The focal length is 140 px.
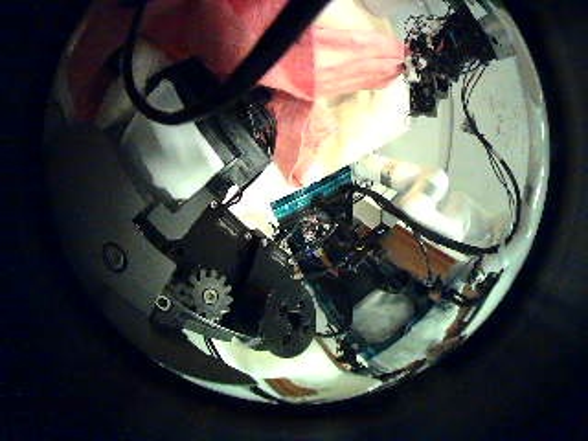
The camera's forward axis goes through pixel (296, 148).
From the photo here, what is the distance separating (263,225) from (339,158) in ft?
0.99

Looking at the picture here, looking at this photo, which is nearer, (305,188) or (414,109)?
(414,109)

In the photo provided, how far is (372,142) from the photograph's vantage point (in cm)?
47.2

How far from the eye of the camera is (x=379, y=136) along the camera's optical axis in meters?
0.49

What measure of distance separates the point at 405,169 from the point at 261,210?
1.441 feet

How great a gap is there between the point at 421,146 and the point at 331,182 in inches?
38.04

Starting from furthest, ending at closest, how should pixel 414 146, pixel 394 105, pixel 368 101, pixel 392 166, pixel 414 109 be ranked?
pixel 414 146 → pixel 394 105 → pixel 368 101 → pixel 392 166 → pixel 414 109

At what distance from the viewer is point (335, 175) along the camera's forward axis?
489 millimetres

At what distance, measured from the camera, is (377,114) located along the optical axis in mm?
461

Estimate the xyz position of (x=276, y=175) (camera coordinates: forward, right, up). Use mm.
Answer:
(350, -50, -68)

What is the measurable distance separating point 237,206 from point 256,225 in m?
0.07

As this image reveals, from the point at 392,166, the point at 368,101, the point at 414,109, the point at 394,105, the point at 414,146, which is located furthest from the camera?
the point at 414,146

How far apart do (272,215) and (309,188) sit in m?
0.15

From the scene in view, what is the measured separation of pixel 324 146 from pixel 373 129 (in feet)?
0.74

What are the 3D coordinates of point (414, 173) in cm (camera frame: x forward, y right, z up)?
(31.5, 33.6, -7.0)

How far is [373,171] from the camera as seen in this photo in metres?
0.43

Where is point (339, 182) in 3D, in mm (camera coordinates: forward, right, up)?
(504, 162, -128)

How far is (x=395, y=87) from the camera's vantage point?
1.603ft

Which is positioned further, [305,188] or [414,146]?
[414,146]

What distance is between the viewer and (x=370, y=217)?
112.6cm

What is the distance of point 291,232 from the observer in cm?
46.8

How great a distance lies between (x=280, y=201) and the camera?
0.42m

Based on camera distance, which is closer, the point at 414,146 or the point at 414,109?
the point at 414,109
